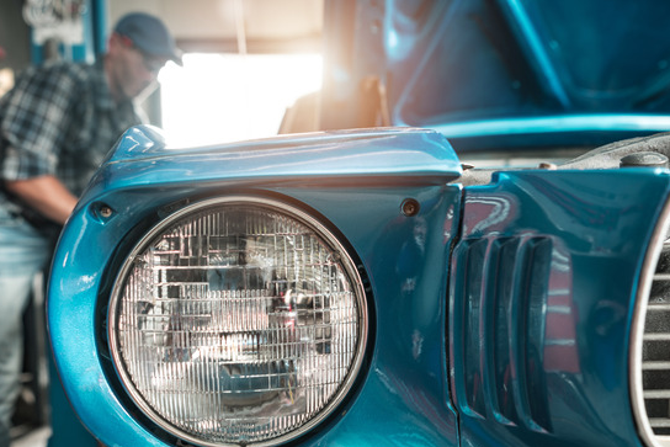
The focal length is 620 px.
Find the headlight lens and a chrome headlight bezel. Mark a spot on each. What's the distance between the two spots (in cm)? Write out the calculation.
Headlight lens: pixel (237, 323), depth ≈ 41.7 cm
Chrome headlight bezel: pixel (323, 238), depth ≈ 41.2 cm
Gap across the image ≈ 8.2 cm
Depth gap = 41.7 - 41.2 = 0.5 cm
Distance = √(gap across the image² + depth gap²) = √(8.2² + 0.5²) = 8.2 cm
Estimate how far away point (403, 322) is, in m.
0.402
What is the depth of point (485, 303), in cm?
39.2
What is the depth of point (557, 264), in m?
0.376
